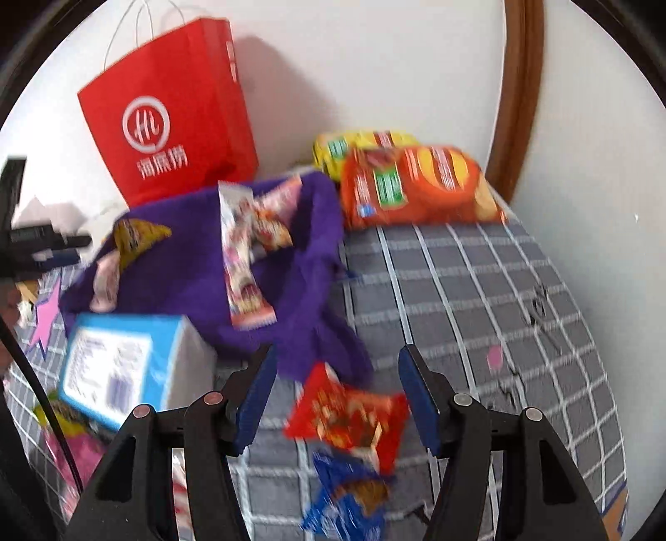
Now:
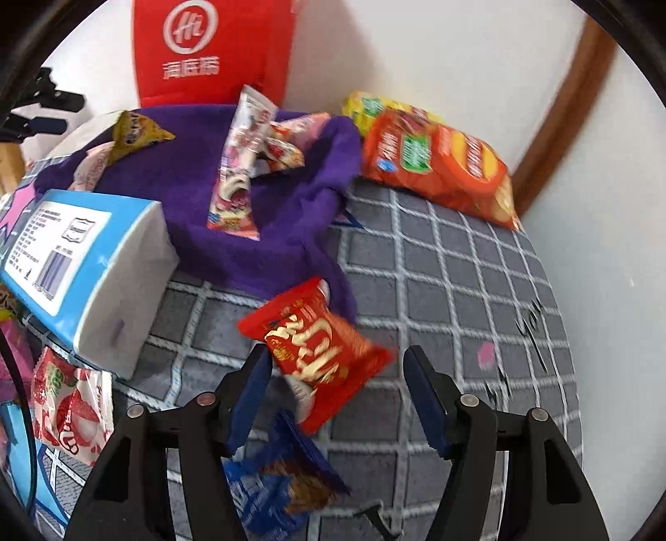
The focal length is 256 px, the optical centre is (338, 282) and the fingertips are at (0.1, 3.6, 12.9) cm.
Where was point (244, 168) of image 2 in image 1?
[244, 260]
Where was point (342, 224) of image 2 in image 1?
[342, 279]
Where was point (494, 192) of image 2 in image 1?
[473, 195]
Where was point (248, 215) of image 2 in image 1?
[260, 298]
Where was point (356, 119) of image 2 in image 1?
[327, 169]
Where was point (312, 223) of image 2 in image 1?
[314, 302]
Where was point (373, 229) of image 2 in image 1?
[370, 273]
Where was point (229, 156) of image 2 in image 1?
[228, 255]
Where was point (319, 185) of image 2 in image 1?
[311, 258]
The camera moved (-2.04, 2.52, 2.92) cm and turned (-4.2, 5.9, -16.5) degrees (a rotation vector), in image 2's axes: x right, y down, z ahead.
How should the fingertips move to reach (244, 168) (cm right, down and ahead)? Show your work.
In image 1: (244, 260)
Lens distortion: too large to triangulate
Depth by eye ≈ 15.6 cm
Right of the camera ≈ -6.5 cm
Down from the camera ≈ -7.9 cm
Offset = (right, down, depth) - fingertips = (-6.5, -7.9, 15.6) - (0.1, 3.6, 12.9) = (-6.6, -11.5, 2.7) cm
Would the fingertips close on that exact spot? no
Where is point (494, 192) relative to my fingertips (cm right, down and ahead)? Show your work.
In image 1: (473, 195)
Lens distortion: too large to triangulate
Depth by eye ≈ 23.0 cm
Right of the camera ≈ 17.1 cm
Down from the camera ≈ -9.9 cm
Offset = (right, down, depth) - fingertips = (17.1, -9.9, 23.0) - (0.1, 3.6, 12.9) = (17.0, -13.5, 10.1) cm
Would the fingertips close on that exact spot? no
